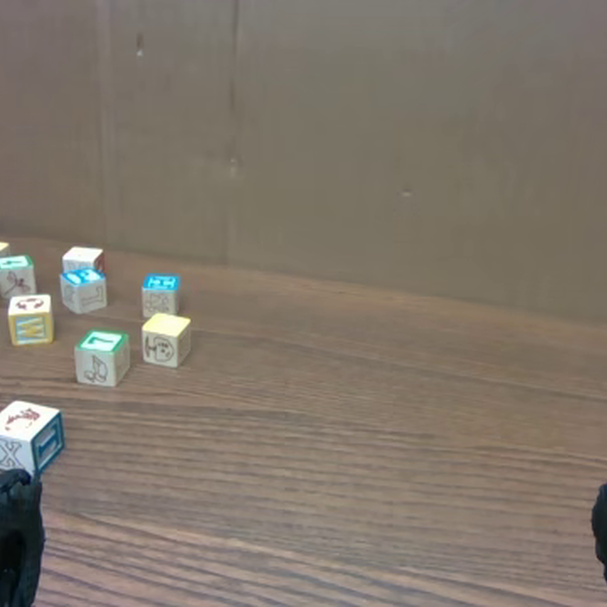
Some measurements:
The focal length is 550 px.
the cream cube near x=164, y=334 along-axis distance ahead of gripper = 31.1 centimeters.
the cream cube near x=164, y=334 lateral side relative to the gripper = Left.
